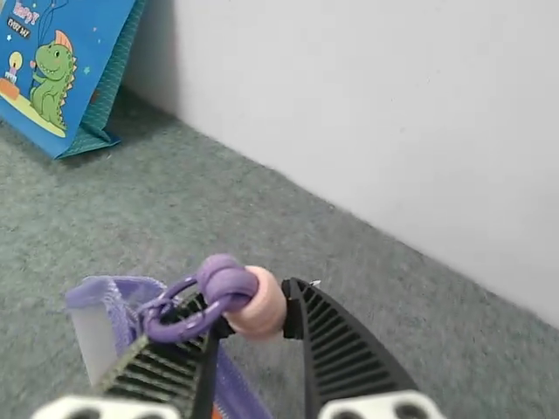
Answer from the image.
excess range of the point at x=285, y=249 relative to the point at x=239, y=349 (cm): 8.3
nearer to lens (the point at x=461, y=58 / the point at x=401, y=273): point at x=461, y=58
3D dist the point at x=461, y=58 to the point at x=459, y=175 (cm): 10.8
proximity winner the point at x=459, y=175 vs the point at x=331, y=147: point at x=459, y=175
the point at x=370, y=140 camera distance (cm): 41.1
